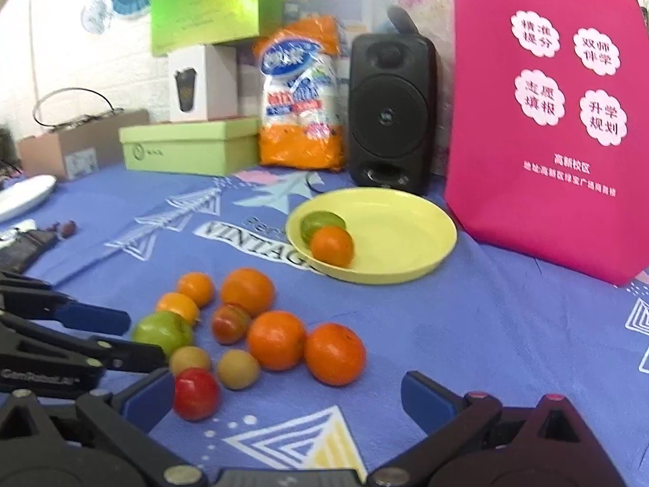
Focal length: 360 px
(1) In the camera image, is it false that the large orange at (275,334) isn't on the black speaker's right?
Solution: no
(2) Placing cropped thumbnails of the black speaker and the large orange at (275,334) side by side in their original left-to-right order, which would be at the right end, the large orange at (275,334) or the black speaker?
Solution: the black speaker
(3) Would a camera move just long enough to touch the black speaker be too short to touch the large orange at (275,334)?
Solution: no
